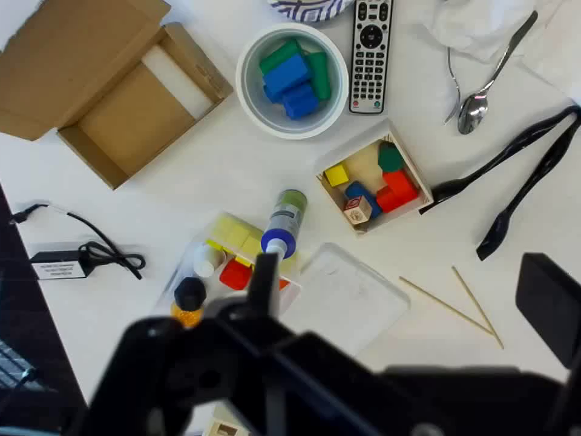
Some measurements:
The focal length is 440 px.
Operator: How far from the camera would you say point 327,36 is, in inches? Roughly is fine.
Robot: The depth is 25 in.
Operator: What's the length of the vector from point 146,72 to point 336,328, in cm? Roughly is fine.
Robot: My estimate is 58 cm.
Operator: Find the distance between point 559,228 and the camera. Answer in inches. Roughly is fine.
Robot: Looks like 28 in.
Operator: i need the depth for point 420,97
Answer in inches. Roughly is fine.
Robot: Somewhere near 26 in.
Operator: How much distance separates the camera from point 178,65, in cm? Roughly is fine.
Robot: Approximately 68 cm.
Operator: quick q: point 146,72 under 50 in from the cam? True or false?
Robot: true
